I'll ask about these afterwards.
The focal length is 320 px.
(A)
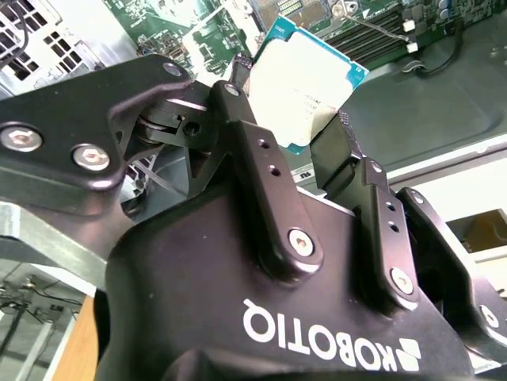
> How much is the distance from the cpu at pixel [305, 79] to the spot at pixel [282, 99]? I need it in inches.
0.5
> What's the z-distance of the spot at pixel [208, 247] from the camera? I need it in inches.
2.7
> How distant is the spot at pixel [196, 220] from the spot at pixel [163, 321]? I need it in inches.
0.9
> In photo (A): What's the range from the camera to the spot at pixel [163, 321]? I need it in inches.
2.2
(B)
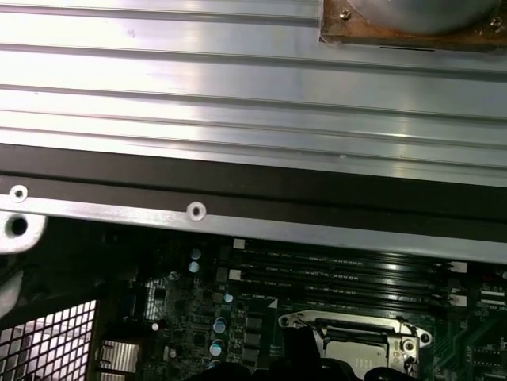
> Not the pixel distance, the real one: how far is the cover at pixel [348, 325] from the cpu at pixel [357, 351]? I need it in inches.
0.7
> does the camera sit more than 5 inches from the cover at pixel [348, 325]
Yes
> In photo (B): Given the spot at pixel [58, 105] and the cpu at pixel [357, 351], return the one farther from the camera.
spot at pixel [58, 105]
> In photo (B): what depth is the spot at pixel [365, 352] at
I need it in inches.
8.1
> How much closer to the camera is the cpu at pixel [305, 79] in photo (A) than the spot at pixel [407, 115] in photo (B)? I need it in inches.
4.5
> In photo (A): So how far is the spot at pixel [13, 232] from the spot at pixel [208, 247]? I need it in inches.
1.8
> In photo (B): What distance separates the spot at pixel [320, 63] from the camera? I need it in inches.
10.3
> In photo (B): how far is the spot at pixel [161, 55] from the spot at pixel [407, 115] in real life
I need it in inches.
8.4
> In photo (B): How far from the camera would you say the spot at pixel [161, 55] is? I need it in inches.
10.5
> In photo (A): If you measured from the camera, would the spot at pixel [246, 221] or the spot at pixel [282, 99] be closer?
spot at pixel [246, 221]
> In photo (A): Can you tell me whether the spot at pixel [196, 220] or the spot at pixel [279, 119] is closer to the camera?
spot at pixel [196, 220]
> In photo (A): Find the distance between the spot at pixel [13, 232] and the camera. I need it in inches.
2.8
